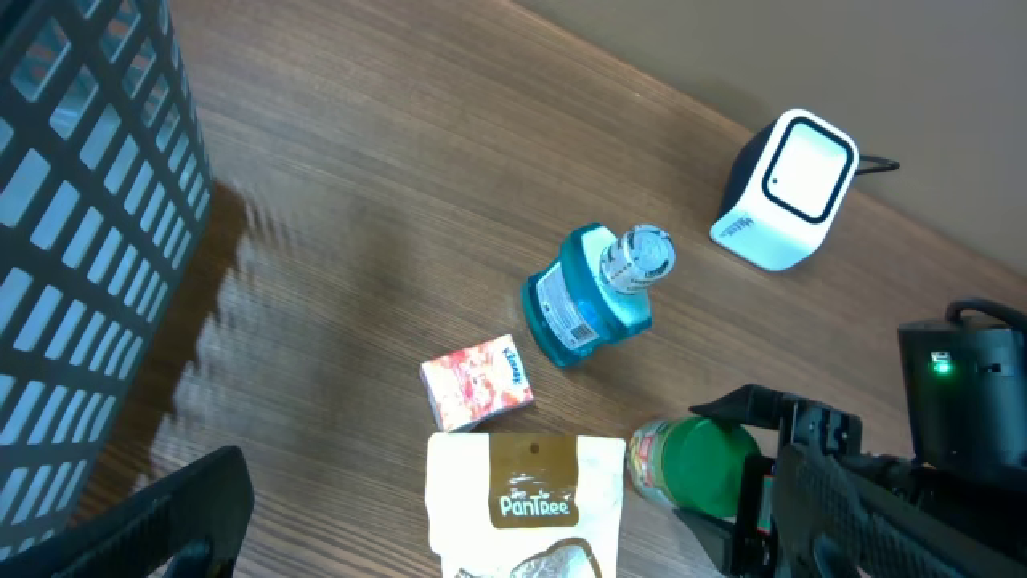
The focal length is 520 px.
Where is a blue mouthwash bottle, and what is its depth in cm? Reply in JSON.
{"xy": [586, 297], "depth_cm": 32.2}
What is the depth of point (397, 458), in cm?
37.9
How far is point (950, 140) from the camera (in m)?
0.506
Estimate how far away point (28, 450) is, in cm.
22.6
